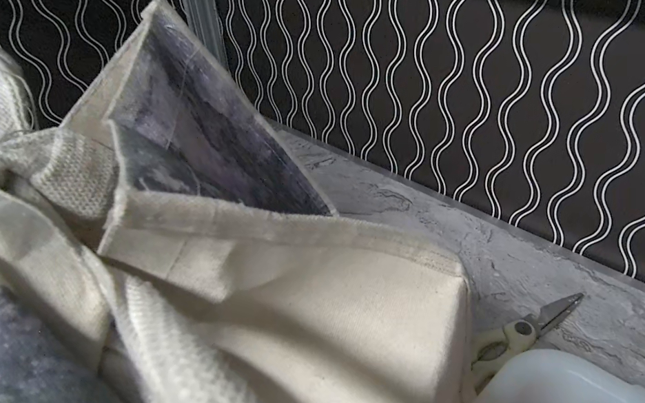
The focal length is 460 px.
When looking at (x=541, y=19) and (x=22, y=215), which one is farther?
(x=541, y=19)

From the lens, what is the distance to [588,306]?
1.342 ft

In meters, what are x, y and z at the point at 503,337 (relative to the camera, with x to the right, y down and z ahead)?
(0.161, 0.113, 0.383)

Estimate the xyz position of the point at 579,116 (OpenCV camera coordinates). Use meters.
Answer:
(0.263, -0.081, 0.450)

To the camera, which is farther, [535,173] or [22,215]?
[535,173]

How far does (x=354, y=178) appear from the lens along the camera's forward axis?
625 mm

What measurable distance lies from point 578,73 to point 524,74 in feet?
0.186

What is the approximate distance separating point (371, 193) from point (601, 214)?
10.68 inches

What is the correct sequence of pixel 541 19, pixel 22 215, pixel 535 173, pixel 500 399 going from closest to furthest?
pixel 22 215 → pixel 500 399 → pixel 541 19 → pixel 535 173

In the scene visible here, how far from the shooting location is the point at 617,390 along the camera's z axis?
0.746 ft

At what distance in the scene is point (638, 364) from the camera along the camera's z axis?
0.351 metres

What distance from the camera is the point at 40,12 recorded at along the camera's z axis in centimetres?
67.3

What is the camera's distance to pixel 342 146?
726 mm

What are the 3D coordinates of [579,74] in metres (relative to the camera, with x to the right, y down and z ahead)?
(0.253, -0.116, 0.439)

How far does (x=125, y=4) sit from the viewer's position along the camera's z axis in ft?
2.435

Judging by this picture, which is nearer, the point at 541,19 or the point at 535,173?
the point at 541,19

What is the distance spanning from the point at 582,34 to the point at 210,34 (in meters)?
0.592

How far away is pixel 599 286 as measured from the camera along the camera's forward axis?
426 mm

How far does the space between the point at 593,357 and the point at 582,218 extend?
172 millimetres

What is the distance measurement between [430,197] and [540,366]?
0.345 meters

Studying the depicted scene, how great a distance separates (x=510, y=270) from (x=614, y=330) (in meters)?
0.112

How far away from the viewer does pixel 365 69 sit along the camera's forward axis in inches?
25.11

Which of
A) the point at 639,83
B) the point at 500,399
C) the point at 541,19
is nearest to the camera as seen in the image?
the point at 500,399
